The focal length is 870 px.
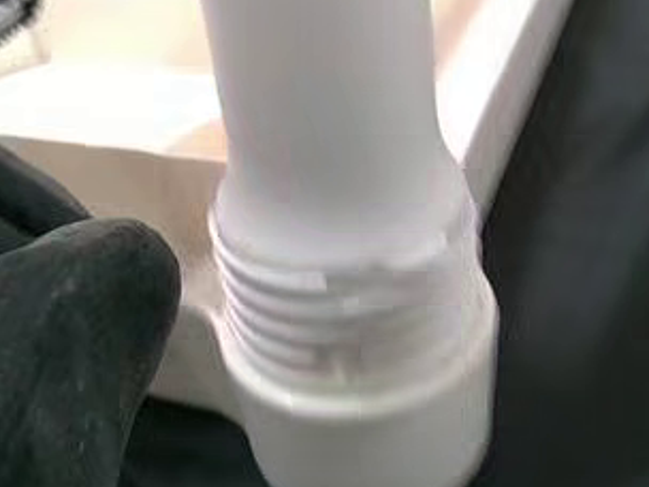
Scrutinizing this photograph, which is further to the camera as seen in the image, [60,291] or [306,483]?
[306,483]

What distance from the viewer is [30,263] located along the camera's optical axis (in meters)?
0.079

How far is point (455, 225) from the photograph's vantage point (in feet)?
0.489

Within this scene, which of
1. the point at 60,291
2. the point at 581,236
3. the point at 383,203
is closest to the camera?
the point at 60,291

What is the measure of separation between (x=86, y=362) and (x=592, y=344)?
15.0 cm

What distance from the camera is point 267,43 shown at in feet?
0.412

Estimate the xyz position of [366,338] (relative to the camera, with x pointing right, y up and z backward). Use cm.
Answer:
(0.7, -1.5, -14.6)

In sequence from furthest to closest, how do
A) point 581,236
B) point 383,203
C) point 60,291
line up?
point 581,236, point 383,203, point 60,291

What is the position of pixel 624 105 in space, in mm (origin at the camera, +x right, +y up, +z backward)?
(101, 47, -285)

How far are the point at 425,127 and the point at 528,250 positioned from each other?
100mm

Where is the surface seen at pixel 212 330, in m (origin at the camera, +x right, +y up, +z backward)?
(-0.022, -0.017, -0.174)

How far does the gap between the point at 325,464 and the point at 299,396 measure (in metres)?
0.014

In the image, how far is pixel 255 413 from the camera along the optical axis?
0.161m

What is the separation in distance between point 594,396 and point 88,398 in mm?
139

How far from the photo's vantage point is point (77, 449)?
7.2 centimetres

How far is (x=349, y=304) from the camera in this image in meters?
0.143

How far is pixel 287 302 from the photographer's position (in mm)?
145

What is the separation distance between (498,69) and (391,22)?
0.425 ft

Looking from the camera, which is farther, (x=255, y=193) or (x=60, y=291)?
(x=255, y=193)

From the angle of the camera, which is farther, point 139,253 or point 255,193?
point 255,193

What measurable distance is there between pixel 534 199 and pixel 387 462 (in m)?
0.118

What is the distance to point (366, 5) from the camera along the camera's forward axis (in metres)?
0.123

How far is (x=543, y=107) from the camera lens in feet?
0.965
